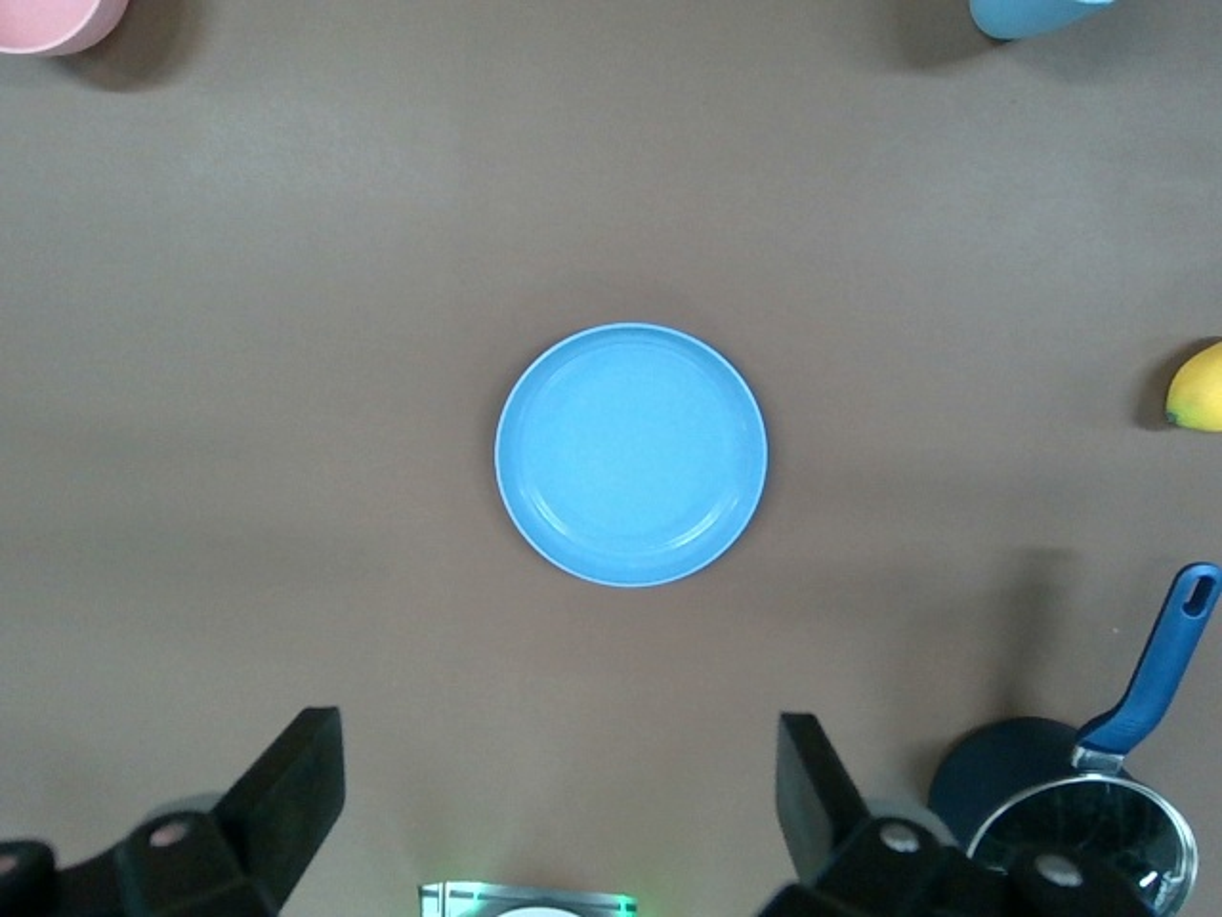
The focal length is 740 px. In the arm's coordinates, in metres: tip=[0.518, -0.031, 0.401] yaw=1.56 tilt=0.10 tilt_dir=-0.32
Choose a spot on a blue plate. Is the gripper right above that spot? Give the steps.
Blue plate: at (631, 434)
Where the gripper would land: (612, 427)
Offset right in the image ~ 0.014 m
Offset up in the image ~ -0.006 m
Image right, in the arm's axes = (cos(yaw), sin(yaw)) = (cos(1.56), sin(1.56)) = (0.011, 1.000)
Image up, in the arm's axes = (-sin(yaw), cos(yaw)) = (-1.000, 0.011)
Move = offset right * image right + offset up * image up = 0.014 * (0.011, 1.000) + (-0.006) * (-1.000, 0.011) = (0.006, 0.014) m
New position = tip + move = (0.518, -0.031) + (0.006, 0.014) = (0.524, -0.017) m
Length of the move = sqrt(0.006**2 + 0.014**2) = 0.015 m
Lined up (within 0.02 m)? 0.015 < 0.02, so yes
